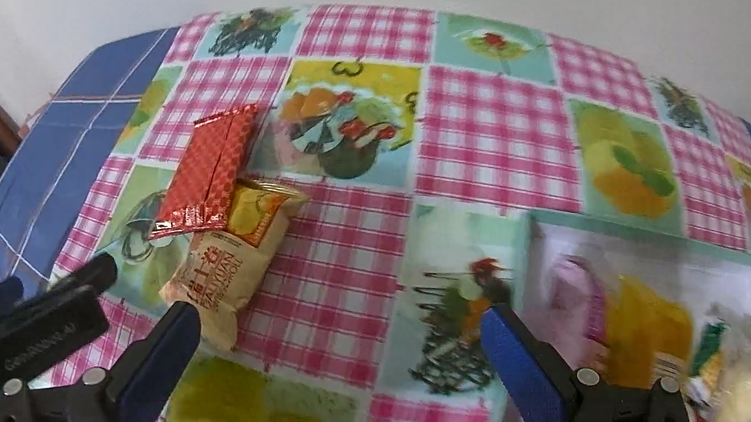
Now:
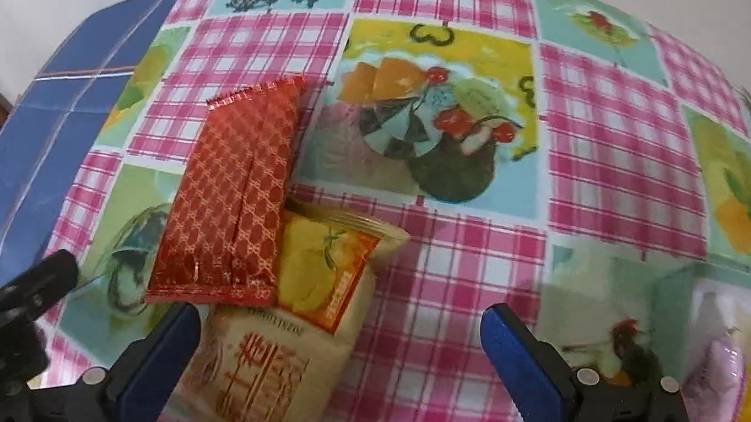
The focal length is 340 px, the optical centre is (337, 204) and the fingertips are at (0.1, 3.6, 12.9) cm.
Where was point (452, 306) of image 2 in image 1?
[340, 242]
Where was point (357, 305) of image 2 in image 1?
[272, 233]
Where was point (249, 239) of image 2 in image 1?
[214, 197]
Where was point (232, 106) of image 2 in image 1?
[210, 124]
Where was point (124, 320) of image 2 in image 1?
[133, 265]
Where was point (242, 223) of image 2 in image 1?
[211, 189]
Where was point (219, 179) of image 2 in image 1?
[199, 167]
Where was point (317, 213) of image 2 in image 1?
[255, 185]
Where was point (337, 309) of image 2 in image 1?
[260, 234]
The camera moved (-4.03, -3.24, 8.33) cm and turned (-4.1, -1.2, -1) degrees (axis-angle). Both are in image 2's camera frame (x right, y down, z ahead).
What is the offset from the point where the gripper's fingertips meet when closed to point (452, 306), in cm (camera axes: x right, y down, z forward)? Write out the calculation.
In image 1: (340, 242)
Lens distortion: too large to triangulate
Depth ≈ 12.6 cm
Right of the camera ≈ 4.6 cm
Down from the camera ≈ 4.0 cm
Offset = (right, down, depth) − fingertips = (4.6, 4.0, 12.6) − (0.1, 3.6, 12.9) = (4.5, 0.4, -0.3) cm
Between the fingers? maybe
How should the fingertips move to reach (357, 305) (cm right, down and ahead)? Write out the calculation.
In image 1: (272, 233)
Lens distortion: small
With the camera's turn undone = (272, 233) rotated by (4.1, 1.2, 1) degrees = (279, 207)
Parallax in y = 207 − 305 = -98 px
Pixels from centre = 207 − 204 = 3 px
Depth = (focal length × move down − pixels from centre × move ahead) ÷ parallax = (340 × (-3.24) − 3 × 8.33) ÷ (-98) = (-1101.6 − 24.99) ÷ (-98) = -1126.59 ÷ (-98) = 11.5 cm
Right of the camera = (x − centre x) × depth ÷ focal length = (357 − 337) × 11.5 ÷ 340 = 0.7 cm
Down from the camera = (y − centre y) × depth ÷ focal length = (305 − 204) × 11.5 ÷ 340 = 3.4 cm
Offset = (right, down, depth) − fingertips = (0.7, 3.4, 11.5) − (0.1, 3.6, 12.9) = (0.6, -0.2, -1.4) cm
Between the fingers? yes
